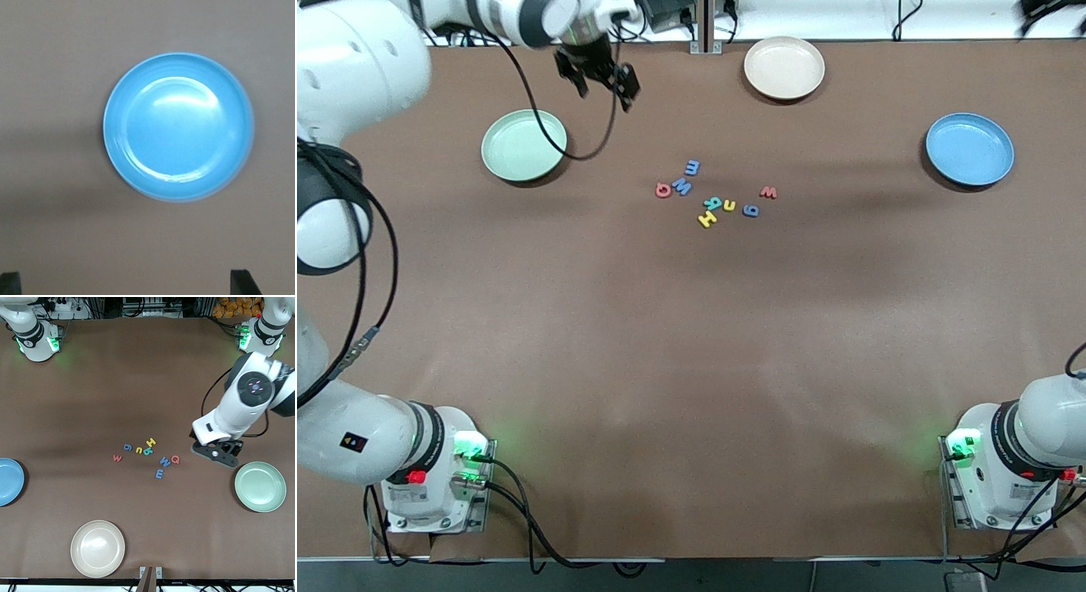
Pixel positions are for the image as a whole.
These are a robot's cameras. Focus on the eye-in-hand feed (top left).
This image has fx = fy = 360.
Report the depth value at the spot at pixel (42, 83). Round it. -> 49 cm
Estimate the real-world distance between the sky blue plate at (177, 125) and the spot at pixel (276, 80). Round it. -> 15 cm
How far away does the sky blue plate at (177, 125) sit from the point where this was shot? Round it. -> 49 cm
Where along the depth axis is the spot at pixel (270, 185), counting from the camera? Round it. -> 51 cm
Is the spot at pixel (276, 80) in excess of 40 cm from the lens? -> yep
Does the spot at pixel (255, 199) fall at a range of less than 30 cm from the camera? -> nope
